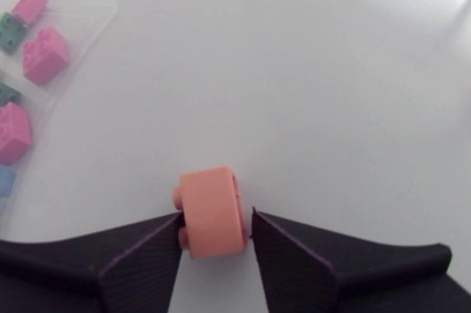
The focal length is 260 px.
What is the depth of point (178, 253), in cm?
9.4
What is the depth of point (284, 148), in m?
0.122
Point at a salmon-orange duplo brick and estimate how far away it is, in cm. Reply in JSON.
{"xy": [211, 210], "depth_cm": 9.0}
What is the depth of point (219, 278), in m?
0.110
